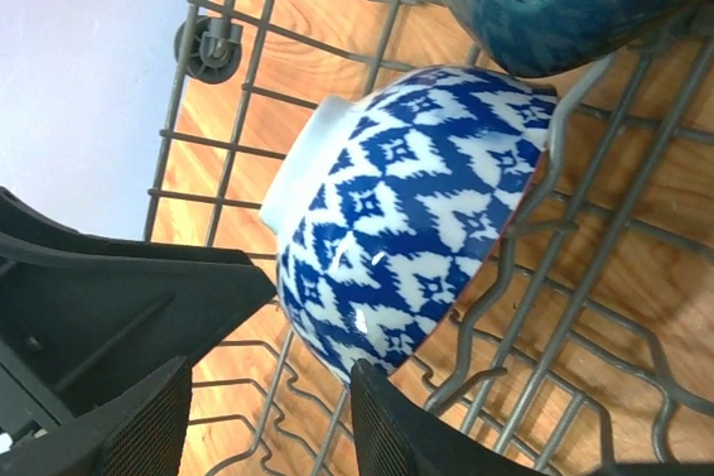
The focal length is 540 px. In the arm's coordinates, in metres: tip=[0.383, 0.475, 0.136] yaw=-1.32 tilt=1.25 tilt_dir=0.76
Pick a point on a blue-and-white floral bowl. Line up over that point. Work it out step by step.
Blue-and-white floral bowl: pixel (401, 181)
Going straight down, the gripper lands at: (486, 366)
Gap right in the picture ≈ 0.035 m (as if seen from straight overhead; perspective puts the point's pixel left of the landing spot)
Gap up in the picture ≈ 0.047 m
Picture right, in the arm's axes = (cos(yaw), sin(yaw)) = (cos(-1.32), sin(-1.32)) = (0.248, -0.969)
Picture up, in the arm's axes = (-sin(yaw), cos(yaw)) = (0.969, 0.248)
Move = gap right × picture right + gap up × picture up = 0.035 × (0.248, -0.969) + 0.047 × (0.969, 0.248) = (0.054, -0.022) m
Target = tip + move = (0.383, 0.475) + (0.054, -0.022) = (0.437, 0.453) m
Distance to move = √(0.054² + (-0.022)²) = 0.058 m
Lined up to begin with (within 0.02 m)? 0.058 ≥ 0.02, so no
